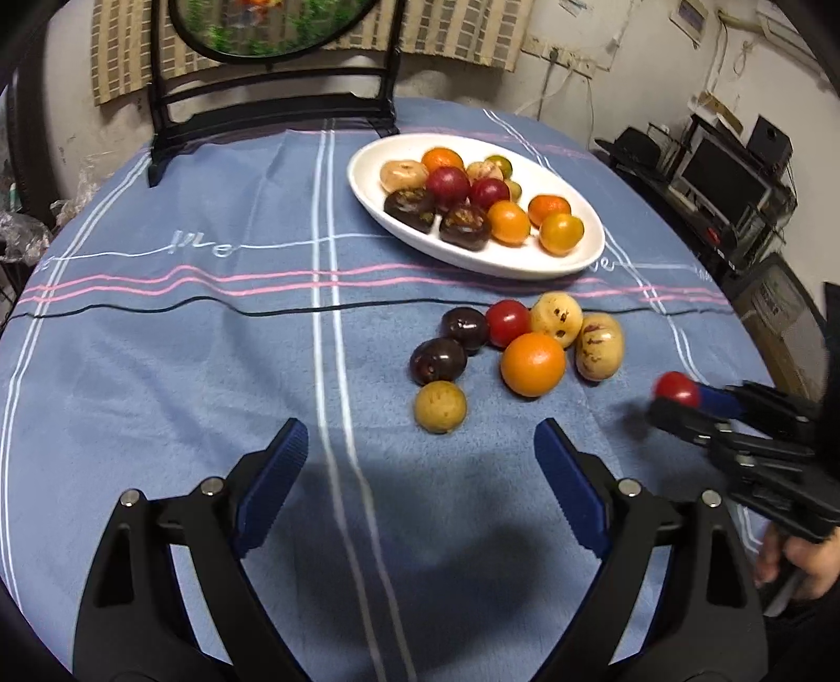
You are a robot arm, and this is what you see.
In pixel coordinates, is x of the red tomato located at (677, 389) minus x of the small brownish fruit located at (440, 406) negative or positive?

positive

If every pixel's y were replaced by height minus y, which side would the white oval plate located at (588, 252) land on, left or right?

right

Starting at the middle of the photo, does the path to the red tomato located at (677, 389) head towards or away from the left border?

away from

